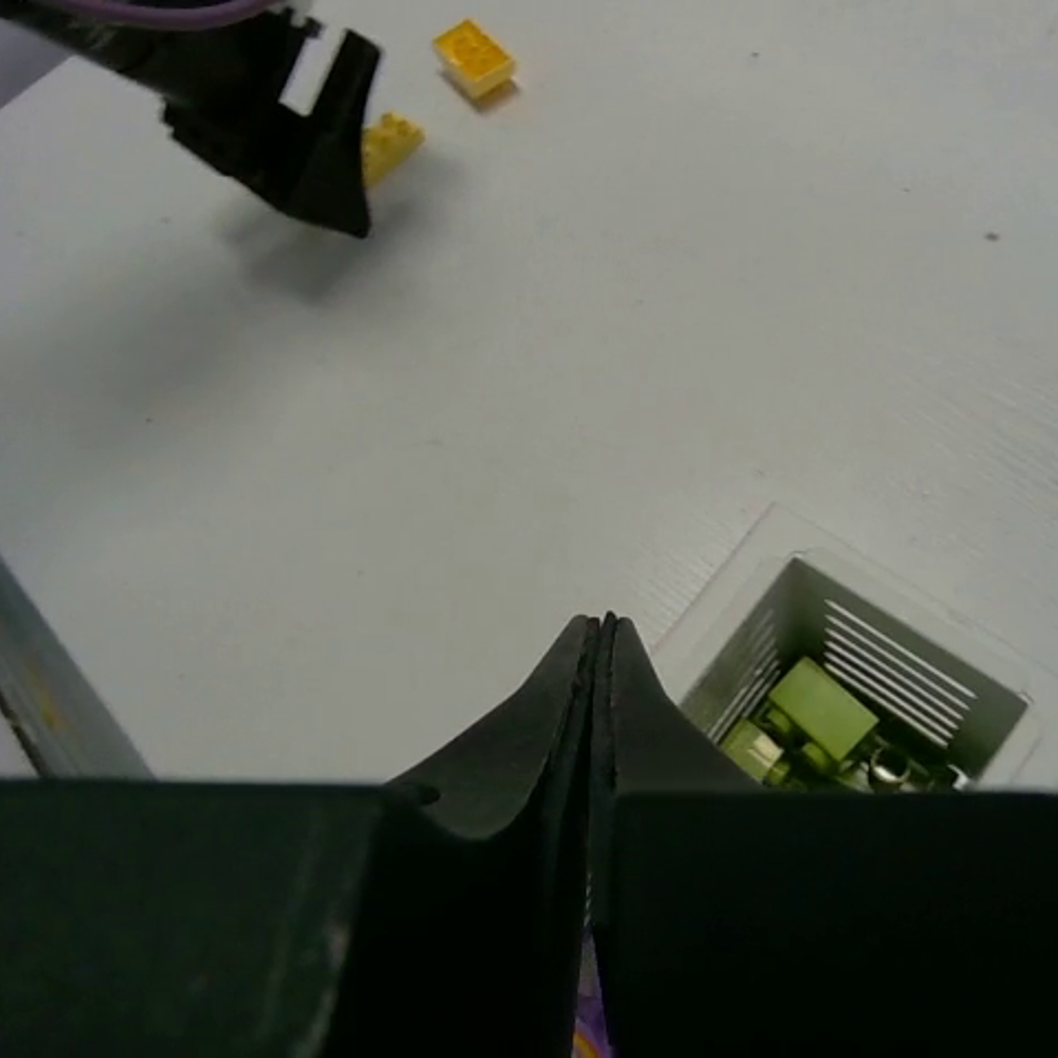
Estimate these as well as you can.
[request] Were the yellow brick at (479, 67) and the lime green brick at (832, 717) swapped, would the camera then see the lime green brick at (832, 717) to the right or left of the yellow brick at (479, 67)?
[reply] Left.
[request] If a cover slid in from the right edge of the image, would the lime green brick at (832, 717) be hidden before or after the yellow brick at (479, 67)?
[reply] Before.
